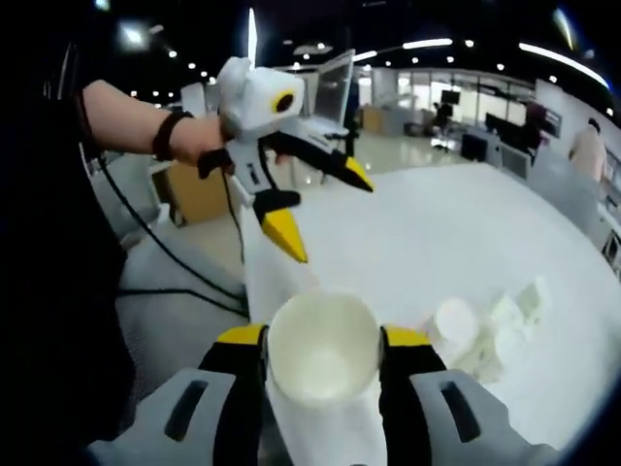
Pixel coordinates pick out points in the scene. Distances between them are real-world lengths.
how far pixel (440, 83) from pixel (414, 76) 27.9 inches.
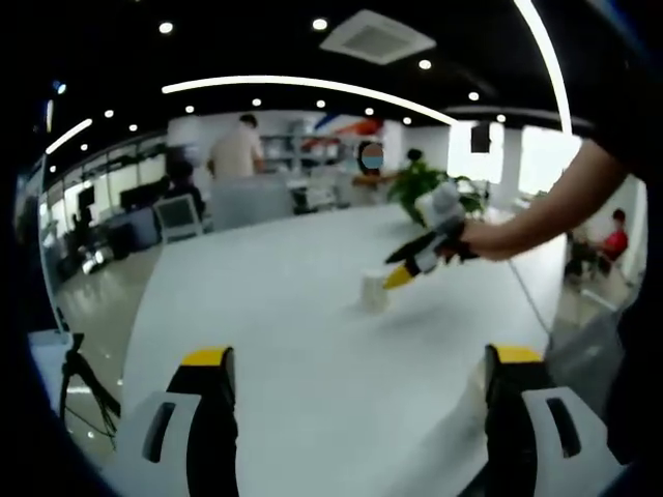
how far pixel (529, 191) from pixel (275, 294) 218.0 inches.
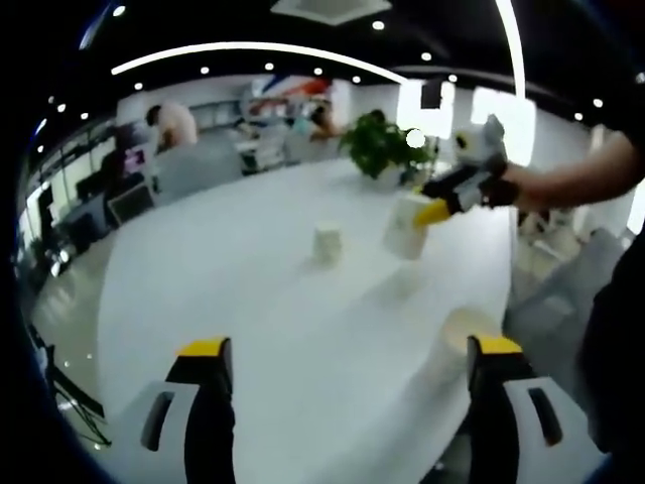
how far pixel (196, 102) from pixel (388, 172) 192.1 inches.
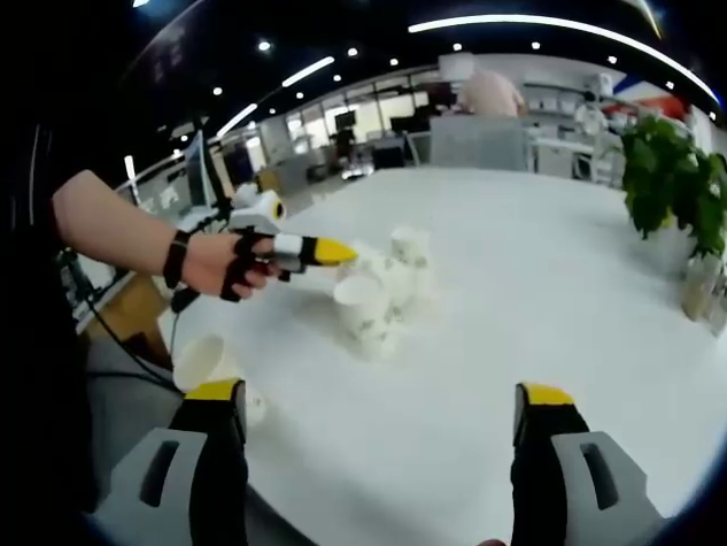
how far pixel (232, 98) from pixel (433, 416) 239.4 inches.
